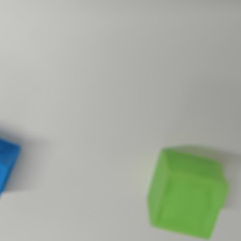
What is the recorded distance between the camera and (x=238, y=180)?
0.435 metres

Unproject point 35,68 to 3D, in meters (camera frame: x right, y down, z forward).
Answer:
(-0.076, -0.047, 0.403)

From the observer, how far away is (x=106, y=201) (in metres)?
0.442

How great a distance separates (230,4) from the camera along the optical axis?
388 mm

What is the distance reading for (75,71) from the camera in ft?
1.326

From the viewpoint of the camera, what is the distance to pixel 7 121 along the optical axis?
0.418m

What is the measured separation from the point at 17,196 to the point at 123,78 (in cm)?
15.7

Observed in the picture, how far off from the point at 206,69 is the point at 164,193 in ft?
0.381

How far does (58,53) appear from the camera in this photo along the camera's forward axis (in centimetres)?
39.9

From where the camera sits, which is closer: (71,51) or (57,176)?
(71,51)

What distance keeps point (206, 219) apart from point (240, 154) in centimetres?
7.5

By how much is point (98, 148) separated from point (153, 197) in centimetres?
6.9

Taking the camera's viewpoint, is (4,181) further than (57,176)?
No

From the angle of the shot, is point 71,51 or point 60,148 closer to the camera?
point 71,51

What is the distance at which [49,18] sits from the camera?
391 millimetres

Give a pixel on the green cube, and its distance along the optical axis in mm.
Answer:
[187, 191], 384 mm

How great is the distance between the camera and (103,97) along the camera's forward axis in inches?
16.18

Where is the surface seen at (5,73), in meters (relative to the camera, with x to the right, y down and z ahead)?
(-0.104, -0.042, 0.405)
